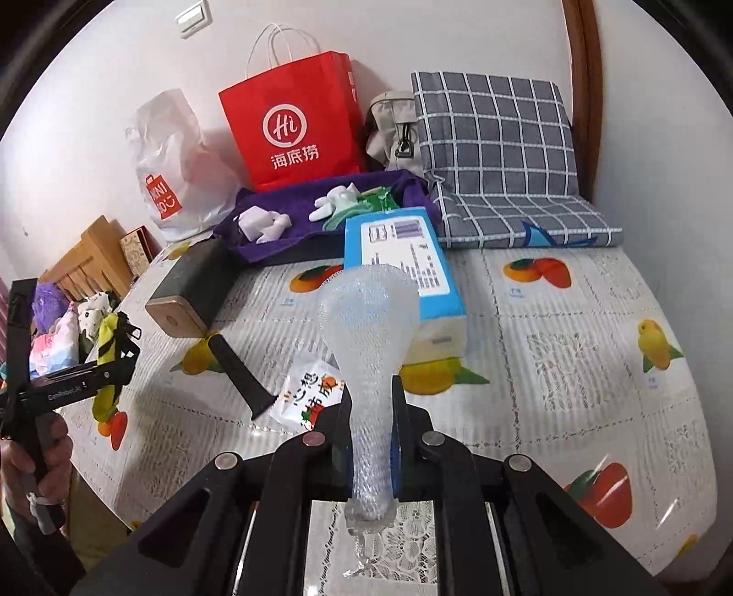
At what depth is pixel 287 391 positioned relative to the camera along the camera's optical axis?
218 mm

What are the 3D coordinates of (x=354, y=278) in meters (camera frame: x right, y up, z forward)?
(-0.009, 0.016, 0.136)

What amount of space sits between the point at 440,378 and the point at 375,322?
0.390 feet

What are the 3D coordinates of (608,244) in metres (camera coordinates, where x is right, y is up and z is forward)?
(0.323, 0.092, 0.278)

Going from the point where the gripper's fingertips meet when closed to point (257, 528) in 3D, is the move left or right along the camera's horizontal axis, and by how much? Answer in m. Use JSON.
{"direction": "left", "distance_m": 0.024}

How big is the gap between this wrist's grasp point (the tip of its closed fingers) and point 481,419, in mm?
105

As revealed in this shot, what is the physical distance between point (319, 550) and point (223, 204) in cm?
58.4

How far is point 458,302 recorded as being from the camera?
193mm

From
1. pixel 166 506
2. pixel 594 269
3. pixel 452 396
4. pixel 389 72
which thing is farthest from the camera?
pixel 389 72

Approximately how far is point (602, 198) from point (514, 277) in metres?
0.448

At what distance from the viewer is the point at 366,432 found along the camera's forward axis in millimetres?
90

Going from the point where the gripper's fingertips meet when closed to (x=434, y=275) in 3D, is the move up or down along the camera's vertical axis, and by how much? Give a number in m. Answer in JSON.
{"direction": "up", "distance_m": 0.064}

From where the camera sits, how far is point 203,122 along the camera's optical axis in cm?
47.3

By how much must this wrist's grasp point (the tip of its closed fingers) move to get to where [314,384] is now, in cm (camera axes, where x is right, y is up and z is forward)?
(-4.7, -2.1, 8.8)

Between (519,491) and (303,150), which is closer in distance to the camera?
(519,491)

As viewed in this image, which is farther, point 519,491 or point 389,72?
point 389,72

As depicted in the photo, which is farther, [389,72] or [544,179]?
[389,72]

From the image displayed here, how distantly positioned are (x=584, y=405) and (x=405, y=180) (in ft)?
1.216

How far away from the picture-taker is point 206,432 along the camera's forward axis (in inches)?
8.25

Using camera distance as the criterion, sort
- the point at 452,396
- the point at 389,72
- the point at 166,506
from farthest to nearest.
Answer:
the point at 389,72
the point at 452,396
the point at 166,506

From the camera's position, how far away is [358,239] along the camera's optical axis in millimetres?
263

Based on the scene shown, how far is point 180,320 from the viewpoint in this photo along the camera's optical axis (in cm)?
27.8

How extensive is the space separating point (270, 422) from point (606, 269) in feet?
1.322

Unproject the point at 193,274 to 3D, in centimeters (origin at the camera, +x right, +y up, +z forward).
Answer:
(-20.9, 4.3, 28.2)

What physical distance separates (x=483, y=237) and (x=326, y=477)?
301 mm

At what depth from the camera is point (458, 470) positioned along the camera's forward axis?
0.201 ft

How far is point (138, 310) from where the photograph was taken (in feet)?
1.241
